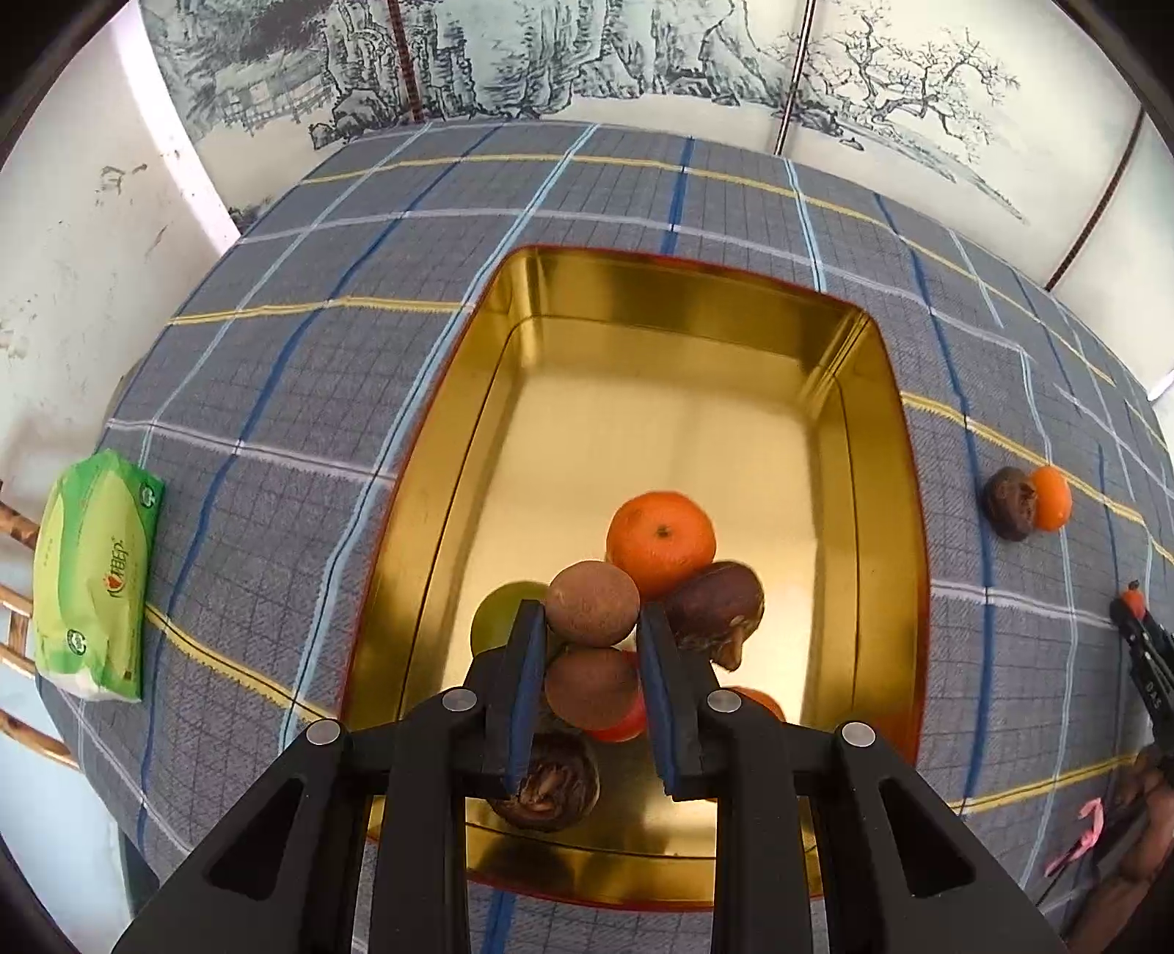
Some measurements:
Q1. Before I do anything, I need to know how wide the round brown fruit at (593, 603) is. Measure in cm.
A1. 2.5

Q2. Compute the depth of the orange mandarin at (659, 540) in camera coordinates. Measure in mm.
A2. 145

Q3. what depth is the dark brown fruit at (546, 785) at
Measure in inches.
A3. 4.7

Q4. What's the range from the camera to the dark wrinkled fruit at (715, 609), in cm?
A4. 12.6

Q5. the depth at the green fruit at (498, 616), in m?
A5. 0.131

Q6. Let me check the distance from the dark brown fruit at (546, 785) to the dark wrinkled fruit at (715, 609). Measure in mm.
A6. 76

